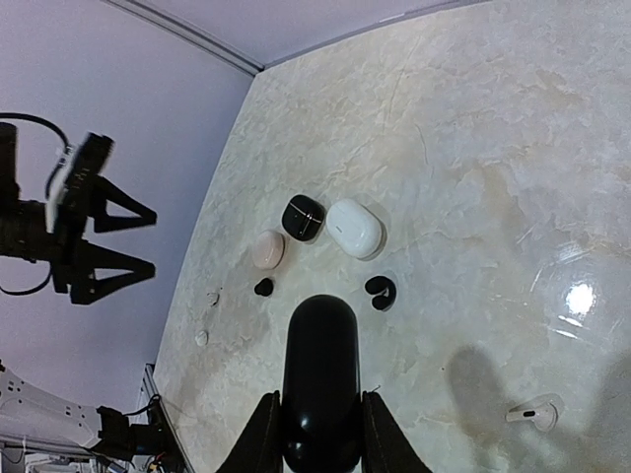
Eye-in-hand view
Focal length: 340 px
how far away is the surface at x=454, y=295 from the camera in this shot
Tell me briefly.
Depth: 22 cm.

Quick one: depth of the surface at x=431, y=335? Tell me briefly.
I'd say 23 cm.

What distance is the surface at x=136, y=237 from the camera at? Tell me briefly.
Somewhere near 63 cm.

Tell me the distance between the surface at x=136, y=237 and the surface at x=444, y=158. Tell me briefly.
roughly 60 cm

How long would a straight line from the surface at x=502, y=368 to the surface at x=431, y=335 be? Tell me briefly.
The distance is about 6 cm.

distance from camera to the surface at x=502, y=368? Tell me briefly.
Roughly 18 cm from the viewpoint.

In this image, which is closer: the surface at x=351, y=188 or the surface at x=144, y=91? Tell me briefly.
The surface at x=351, y=188, I think.

Tell me the distance from the viewpoint to the surface at x=444, y=158. Tell me briefly.
It's 26 cm away.

